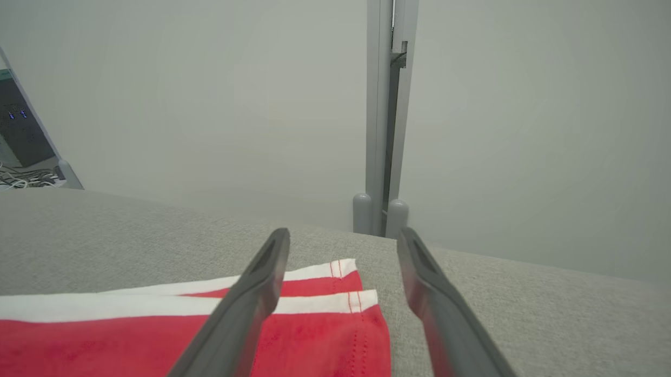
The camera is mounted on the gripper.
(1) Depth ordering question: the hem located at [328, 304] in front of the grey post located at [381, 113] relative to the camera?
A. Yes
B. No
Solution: A. Yes
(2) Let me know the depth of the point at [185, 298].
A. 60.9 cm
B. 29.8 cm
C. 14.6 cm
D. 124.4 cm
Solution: C. 14.6 cm
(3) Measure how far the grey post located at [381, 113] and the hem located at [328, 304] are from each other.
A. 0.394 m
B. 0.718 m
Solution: A. 0.394 m
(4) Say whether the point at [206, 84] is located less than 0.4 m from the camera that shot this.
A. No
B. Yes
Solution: A. No
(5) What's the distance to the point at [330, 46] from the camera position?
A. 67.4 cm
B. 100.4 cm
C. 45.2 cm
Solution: C. 45.2 cm
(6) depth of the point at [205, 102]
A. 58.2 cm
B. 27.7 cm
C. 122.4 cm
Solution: A. 58.2 cm
